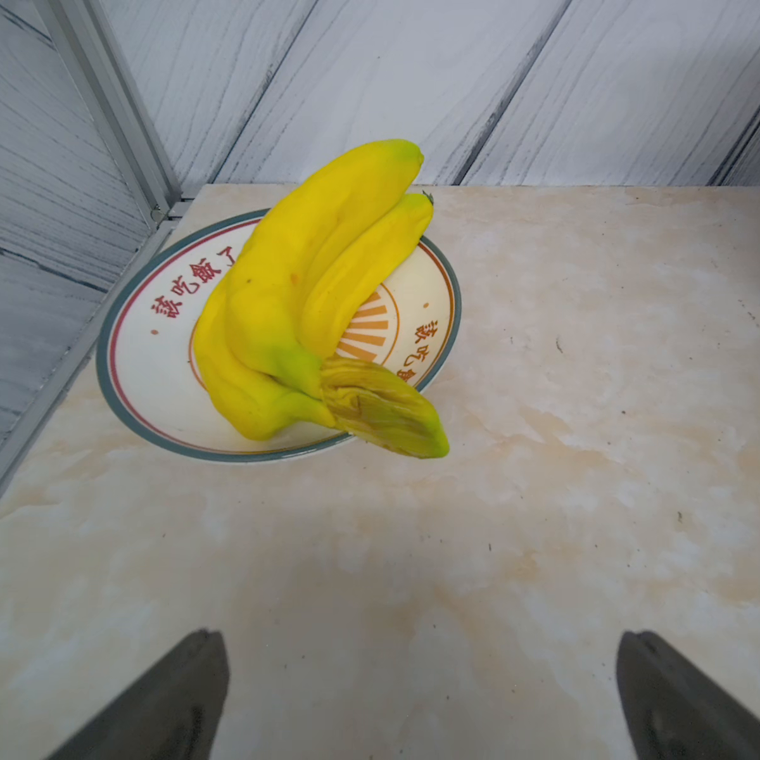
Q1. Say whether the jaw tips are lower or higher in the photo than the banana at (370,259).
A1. The jaw tips are lower in the photo.

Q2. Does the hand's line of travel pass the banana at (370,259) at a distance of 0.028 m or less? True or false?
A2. False

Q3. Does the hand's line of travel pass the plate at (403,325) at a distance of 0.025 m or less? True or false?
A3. True

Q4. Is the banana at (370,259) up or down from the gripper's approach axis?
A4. Go up.

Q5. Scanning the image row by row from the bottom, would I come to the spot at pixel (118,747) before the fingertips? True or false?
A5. True.

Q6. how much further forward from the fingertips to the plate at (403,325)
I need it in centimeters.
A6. Roughly 18.0 cm ahead of the tips.

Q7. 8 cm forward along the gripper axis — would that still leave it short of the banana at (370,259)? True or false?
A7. True

